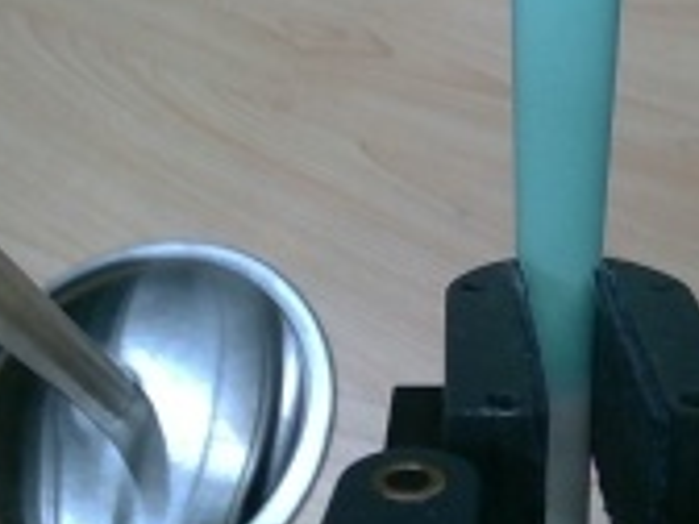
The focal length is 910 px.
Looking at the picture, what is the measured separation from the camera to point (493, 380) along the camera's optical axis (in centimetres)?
7.8

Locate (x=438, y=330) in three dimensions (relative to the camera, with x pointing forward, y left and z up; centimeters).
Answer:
(32.9, -3.3, -2.5)

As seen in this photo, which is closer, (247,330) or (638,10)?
(247,330)

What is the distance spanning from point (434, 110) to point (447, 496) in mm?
330

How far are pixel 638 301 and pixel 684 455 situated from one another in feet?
0.071

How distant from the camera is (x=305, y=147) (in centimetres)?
39.1

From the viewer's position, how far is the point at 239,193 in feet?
1.265

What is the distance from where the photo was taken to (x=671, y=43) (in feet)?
1.233

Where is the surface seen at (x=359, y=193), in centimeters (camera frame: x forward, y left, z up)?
(37.1, -0.5, 2.8)

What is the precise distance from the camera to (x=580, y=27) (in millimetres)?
84

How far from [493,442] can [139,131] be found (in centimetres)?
36.6

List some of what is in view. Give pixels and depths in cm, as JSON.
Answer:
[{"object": "handle", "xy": [572, 31], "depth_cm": 8.4}]

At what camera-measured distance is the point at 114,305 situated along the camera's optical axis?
1.202 ft

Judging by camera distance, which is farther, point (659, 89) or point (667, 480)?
point (659, 89)

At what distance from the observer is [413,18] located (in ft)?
1.370

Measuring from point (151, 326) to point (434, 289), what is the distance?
108mm

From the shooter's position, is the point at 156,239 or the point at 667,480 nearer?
the point at 667,480

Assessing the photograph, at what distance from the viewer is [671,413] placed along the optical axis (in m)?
0.071
